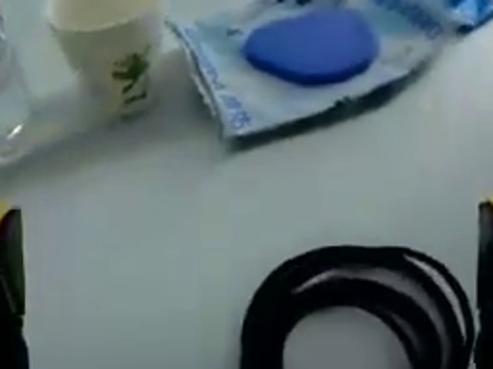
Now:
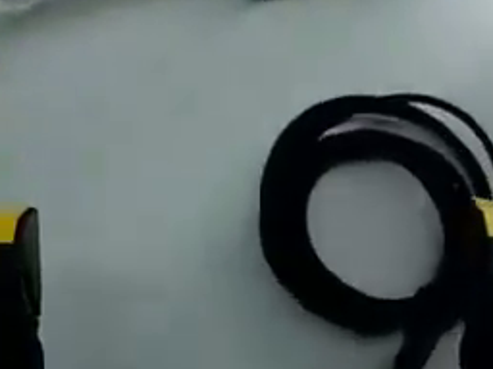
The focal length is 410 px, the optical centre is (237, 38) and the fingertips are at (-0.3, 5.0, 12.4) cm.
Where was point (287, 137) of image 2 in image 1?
[266, 289]
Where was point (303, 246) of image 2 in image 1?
out of view
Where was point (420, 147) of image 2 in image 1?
[391, 291]
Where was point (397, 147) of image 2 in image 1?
[369, 292]
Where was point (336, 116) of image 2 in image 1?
[311, 267]
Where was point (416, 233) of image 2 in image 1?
out of view
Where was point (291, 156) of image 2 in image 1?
[268, 311]
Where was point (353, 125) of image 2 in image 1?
[328, 274]
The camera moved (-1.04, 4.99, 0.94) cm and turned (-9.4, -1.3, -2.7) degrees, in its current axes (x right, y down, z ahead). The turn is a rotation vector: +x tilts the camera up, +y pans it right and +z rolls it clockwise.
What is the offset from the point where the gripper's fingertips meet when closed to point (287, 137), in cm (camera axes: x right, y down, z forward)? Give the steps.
Same point in image 1: (266, 289)
Lens distortion: too large to triangulate
Depth: about 17.4 cm
Right of the camera = (x - centre x) * depth / focal length = (287 - 237) * 17.4 / 410 = 2.1 cm
Down from the camera = (y - centre y) * depth / focal length = (137 - 38) * 17.4 / 410 = 4.2 cm
Offset = (right, down, depth) - fingertips = (2.1, 4.2, 17.4) - (-0.3, 5.0, 12.4) = (2.4, -0.8, 5.0) cm
If I closed now, would that point be between the fingertips? no
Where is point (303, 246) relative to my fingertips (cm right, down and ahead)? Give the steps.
Same point in image 1: out of view, so can't triangulate
Depth: about 14.1 cm
Right of the camera: about 2.5 cm
Down from the camera: about 8.0 cm
Offset = (right, down, depth) - fingertips = (2.5, 8.0, 14.1) - (-0.3, 5.0, 12.4) = (2.8, 3.0, 1.7) cm
If I closed now, would that point be between the fingertips? no
